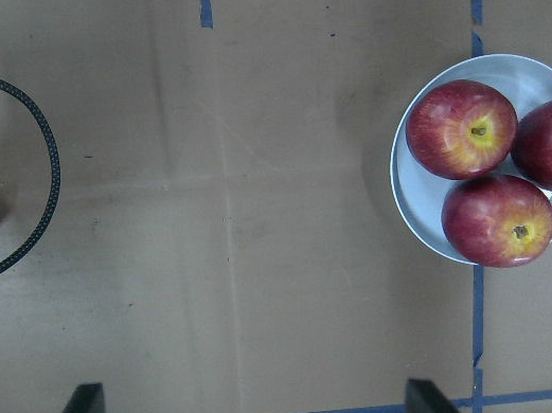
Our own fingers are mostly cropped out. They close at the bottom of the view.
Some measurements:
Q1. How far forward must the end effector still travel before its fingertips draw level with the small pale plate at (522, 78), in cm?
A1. It's 28.4 centimeters.

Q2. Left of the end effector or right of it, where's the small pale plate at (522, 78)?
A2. It's right for the small pale plate at (522, 78).

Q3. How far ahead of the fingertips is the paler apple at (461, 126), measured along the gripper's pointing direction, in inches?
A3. The paler apple at (461, 126): 8.7 inches.

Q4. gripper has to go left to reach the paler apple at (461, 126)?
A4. No

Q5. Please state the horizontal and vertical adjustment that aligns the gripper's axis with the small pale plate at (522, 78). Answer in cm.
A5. Shift 25.2 centimeters to the right and 15.0 centimeters up.

